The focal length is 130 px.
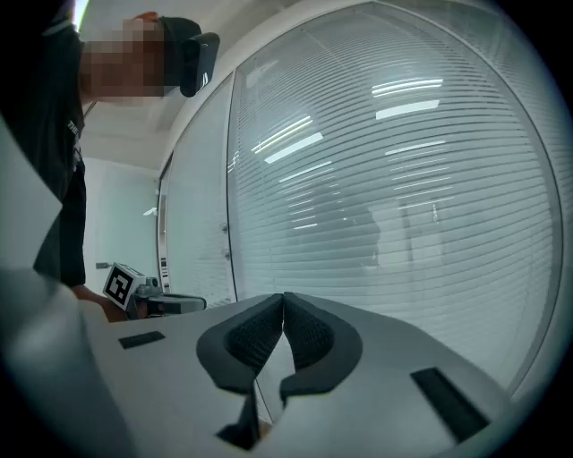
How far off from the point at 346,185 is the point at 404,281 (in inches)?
9.14

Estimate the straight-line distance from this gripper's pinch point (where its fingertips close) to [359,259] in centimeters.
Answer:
22.1

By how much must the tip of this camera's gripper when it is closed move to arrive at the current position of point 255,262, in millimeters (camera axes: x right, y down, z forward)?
(-87, 58, 302)

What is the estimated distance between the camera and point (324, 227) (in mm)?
301

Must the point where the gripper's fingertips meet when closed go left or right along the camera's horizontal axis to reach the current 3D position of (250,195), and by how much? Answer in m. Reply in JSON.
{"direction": "left", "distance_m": 0.110}

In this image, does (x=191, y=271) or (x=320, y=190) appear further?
(x=191, y=271)

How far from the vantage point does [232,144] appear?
0.51m

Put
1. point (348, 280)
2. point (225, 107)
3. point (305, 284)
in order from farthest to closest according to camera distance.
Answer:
1. point (225, 107)
2. point (305, 284)
3. point (348, 280)

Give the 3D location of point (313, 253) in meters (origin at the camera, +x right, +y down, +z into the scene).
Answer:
(0.066, 0.063, 0.313)

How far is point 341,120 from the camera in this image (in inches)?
10.86

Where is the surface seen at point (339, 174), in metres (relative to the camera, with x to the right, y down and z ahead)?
(0.122, -0.118, 0.283)

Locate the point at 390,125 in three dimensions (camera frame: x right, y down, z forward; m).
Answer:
(0.234, -0.227, 0.214)

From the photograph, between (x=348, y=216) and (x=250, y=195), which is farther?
(x=250, y=195)

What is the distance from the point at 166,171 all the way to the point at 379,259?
2473mm

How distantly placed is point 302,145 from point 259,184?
0.573 feet

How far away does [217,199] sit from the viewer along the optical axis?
1.742ft

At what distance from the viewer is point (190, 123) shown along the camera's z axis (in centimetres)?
96.0

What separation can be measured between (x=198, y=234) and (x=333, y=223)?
0.64m

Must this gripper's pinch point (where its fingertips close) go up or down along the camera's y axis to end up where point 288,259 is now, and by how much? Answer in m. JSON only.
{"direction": "down", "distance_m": 0.033}

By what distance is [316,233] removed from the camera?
0.31m

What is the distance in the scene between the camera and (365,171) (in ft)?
0.83

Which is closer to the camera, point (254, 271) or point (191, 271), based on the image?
point (254, 271)

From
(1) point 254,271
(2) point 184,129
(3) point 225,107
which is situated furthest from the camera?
(2) point 184,129

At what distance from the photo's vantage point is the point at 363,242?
25.6cm

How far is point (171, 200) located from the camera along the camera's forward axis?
978 mm

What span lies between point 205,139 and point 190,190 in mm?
323

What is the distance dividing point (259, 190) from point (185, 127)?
1455mm
